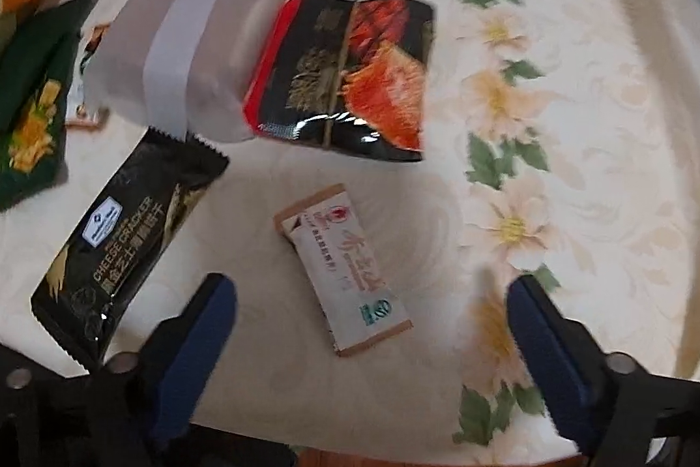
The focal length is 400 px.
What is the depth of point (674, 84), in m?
0.168
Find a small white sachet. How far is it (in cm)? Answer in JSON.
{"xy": [345, 268], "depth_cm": 13.1}
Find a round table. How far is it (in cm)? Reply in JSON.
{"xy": [596, 121], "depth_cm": 16.9}
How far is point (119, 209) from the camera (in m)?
0.126
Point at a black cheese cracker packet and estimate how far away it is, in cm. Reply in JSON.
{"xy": [127, 232], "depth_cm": 12.3}
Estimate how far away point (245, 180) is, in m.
0.143
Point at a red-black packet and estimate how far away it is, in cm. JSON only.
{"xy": [349, 69], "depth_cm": 14.9}
